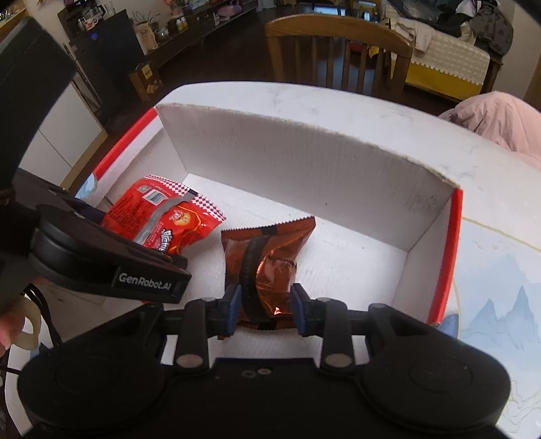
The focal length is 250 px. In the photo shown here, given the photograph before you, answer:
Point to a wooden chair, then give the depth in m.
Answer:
(346, 27), 0.534 m

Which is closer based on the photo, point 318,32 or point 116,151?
point 116,151

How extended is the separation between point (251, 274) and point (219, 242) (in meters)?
0.085

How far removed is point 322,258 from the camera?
233 mm

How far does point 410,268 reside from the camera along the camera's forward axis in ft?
0.634

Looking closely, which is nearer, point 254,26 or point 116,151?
point 116,151

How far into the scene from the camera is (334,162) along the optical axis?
0.629 feet

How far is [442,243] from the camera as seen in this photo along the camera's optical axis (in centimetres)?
13.9

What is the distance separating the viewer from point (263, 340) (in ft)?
0.668

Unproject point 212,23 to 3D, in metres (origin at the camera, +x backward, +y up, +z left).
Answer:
(-2.217, 2.519, 0.660)

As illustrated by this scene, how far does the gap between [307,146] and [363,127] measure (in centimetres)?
17.6

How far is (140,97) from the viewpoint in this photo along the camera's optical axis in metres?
1.806

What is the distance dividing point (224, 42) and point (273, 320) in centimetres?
313.9

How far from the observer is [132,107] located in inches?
70.59

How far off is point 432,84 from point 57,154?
2.701m

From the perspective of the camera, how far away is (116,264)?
9.3cm

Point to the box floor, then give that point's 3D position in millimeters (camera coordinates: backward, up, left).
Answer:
(338, 263), at (-229, -31, -67)

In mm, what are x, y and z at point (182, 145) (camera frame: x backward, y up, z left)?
(-263, 97, 96)

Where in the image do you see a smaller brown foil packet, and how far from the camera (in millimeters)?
(267, 260), 179 millimeters

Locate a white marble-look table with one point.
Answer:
[423, 135]

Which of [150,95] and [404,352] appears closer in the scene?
[404,352]
